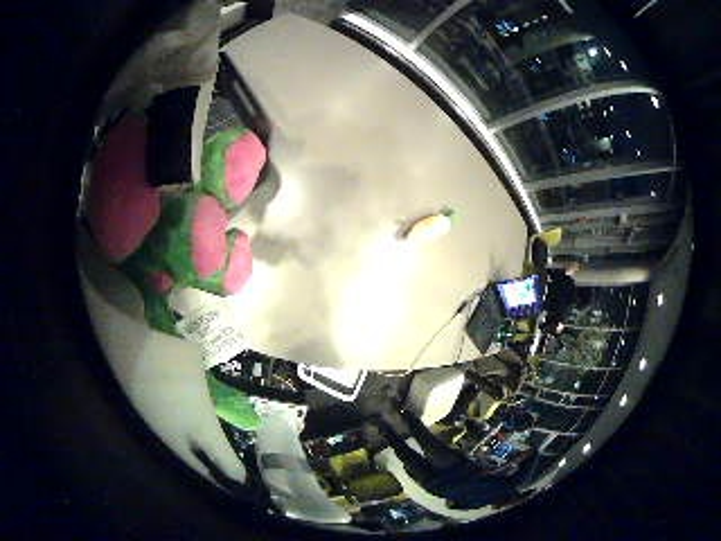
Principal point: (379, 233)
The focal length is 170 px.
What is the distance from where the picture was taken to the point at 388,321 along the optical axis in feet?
1.37

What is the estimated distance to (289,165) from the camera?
32.3 cm

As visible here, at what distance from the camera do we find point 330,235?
361 mm

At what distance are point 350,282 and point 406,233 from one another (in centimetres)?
20.1

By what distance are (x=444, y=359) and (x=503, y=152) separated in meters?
2.34

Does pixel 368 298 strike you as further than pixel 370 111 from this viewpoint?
No

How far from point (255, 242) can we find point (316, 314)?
0.20 metres

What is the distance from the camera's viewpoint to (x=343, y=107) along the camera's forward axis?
0.39 m

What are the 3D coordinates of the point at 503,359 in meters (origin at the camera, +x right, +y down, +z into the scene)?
(1.157, 1.271, 1.074)

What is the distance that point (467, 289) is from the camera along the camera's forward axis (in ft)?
1.96

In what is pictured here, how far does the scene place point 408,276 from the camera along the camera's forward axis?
0.46 metres

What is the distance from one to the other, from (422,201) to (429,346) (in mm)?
485

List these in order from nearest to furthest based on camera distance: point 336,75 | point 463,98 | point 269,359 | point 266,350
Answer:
point 266,350
point 336,75
point 269,359
point 463,98

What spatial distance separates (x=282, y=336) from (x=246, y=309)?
0.318 feet

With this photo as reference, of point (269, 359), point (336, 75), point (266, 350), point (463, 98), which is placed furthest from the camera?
point (463, 98)

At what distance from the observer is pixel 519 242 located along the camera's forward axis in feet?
2.97

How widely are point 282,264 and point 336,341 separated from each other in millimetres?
222

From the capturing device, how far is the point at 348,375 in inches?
32.50

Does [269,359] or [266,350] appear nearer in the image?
[266,350]

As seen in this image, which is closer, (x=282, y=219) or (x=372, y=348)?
(x=282, y=219)

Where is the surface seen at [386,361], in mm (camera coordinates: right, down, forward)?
(14, 396, 404)

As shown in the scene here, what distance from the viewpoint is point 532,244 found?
5.392 feet

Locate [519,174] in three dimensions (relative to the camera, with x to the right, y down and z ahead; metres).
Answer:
(2.104, -0.776, 2.047)
